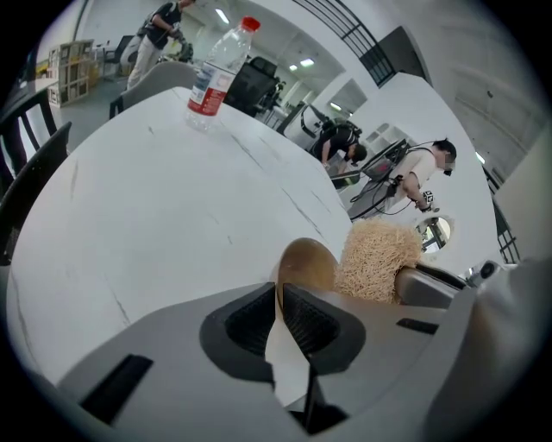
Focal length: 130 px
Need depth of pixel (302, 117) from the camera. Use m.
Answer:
2.131 meters
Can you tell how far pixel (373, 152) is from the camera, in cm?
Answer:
189.1 centimeters
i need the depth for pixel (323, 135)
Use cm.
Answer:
154.0 centimeters
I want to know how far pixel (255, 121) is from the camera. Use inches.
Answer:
16.2 inches
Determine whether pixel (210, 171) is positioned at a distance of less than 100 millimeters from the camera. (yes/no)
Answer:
no
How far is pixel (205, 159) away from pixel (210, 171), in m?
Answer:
0.029 meters
